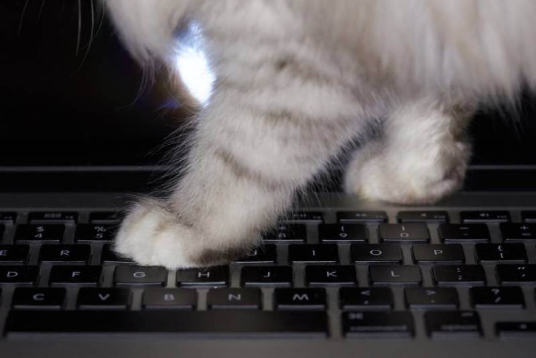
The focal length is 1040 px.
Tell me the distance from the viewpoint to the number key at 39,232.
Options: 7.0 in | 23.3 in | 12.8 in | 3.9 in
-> 12.8 in
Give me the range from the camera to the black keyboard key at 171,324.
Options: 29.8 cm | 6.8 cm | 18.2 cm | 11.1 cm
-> 29.8 cm
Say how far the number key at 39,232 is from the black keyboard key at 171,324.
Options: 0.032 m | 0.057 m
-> 0.057 m
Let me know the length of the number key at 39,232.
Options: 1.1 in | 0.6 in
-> 0.6 in
